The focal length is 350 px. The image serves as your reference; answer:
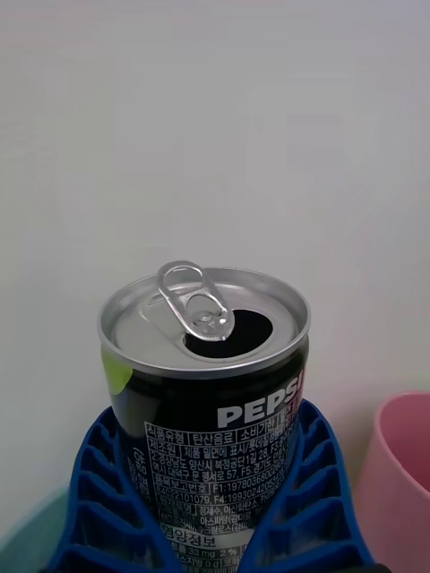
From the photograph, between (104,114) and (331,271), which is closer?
(104,114)

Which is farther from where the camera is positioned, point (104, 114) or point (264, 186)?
point (264, 186)

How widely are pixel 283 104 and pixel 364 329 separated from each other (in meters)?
0.207

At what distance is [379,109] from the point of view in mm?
262

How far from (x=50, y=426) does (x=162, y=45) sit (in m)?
0.281

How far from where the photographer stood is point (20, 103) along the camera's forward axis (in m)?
0.210

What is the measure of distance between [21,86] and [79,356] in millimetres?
179

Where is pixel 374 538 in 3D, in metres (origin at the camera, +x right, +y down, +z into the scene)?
(0.126, 0.197, 0.275)

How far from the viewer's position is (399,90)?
26.3 centimetres

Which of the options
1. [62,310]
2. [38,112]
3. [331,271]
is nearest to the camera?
[38,112]

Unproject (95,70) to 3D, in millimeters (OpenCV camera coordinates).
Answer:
(-73, -135, 216)

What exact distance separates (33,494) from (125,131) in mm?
290

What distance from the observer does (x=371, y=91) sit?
258mm

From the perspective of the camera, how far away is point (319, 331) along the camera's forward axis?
310mm

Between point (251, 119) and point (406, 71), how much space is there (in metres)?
0.129

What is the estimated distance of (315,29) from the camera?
24.0 centimetres

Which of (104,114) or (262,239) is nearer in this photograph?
(104,114)

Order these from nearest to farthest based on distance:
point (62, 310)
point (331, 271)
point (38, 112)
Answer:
point (38, 112) → point (62, 310) → point (331, 271)

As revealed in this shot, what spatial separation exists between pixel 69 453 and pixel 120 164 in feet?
0.745

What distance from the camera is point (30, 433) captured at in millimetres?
267

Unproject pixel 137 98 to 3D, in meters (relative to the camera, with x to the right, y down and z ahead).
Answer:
(-0.049, -0.122, 0.225)

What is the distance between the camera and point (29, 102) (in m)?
0.211

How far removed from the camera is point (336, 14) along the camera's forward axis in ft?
0.791
